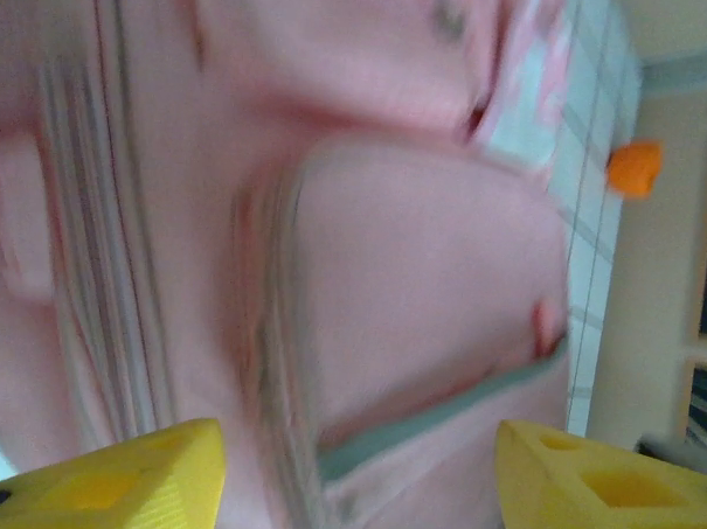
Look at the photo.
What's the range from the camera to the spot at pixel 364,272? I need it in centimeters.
I'd estimate 14.0 cm.
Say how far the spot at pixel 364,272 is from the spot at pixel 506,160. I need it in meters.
Roughly 0.119 m in a straight line.
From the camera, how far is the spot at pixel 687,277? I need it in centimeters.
The depth is 67.6 cm.
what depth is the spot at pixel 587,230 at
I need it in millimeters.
About 591 mm.
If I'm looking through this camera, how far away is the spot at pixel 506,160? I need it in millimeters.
Estimated at 221 mm.
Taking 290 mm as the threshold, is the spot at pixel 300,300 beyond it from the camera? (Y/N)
N.
